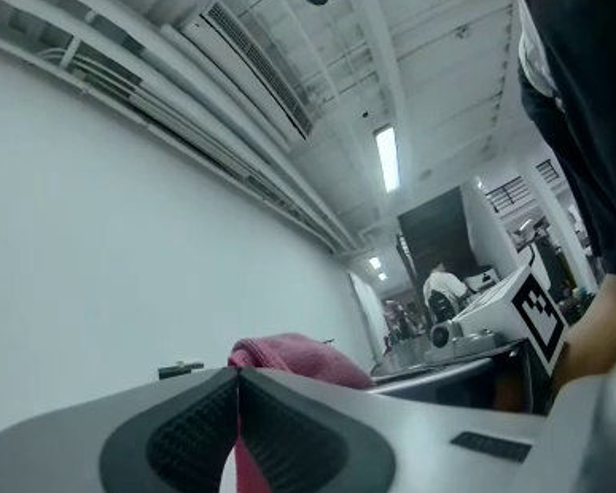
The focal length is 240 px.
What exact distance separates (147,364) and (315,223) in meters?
2.77

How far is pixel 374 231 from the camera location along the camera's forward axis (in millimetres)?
4513

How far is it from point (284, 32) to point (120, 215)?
1620 mm

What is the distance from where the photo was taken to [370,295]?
222.37 inches

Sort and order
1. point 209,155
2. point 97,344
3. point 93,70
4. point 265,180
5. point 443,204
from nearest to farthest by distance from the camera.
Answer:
point 97,344
point 93,70
point 209,155
point 265,180
point 443,204

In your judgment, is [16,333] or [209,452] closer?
[209,452]

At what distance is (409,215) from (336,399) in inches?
187.35

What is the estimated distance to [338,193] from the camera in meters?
3.35

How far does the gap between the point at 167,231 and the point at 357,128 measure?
2.16m

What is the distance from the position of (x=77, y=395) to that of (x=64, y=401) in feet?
0.15

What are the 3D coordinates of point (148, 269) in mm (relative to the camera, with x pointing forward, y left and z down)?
(884, 678, 102)

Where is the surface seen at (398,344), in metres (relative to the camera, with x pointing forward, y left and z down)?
(5.547, -2.190, 2.229)

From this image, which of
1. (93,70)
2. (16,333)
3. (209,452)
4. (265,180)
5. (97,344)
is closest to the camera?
(209,452)

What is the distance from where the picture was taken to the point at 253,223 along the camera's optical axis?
6.896ft

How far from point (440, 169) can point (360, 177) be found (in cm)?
139.5

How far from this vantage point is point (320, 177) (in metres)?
2.95

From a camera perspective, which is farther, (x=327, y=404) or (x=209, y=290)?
(x=209, y=290)

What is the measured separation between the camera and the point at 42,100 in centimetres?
58.0

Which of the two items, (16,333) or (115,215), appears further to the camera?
(115,215)

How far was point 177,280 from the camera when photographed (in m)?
1.02

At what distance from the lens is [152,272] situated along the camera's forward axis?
0.90m

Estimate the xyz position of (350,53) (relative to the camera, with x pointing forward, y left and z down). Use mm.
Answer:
(1702, -433, -1526)

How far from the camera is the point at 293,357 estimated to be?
141 millimetres
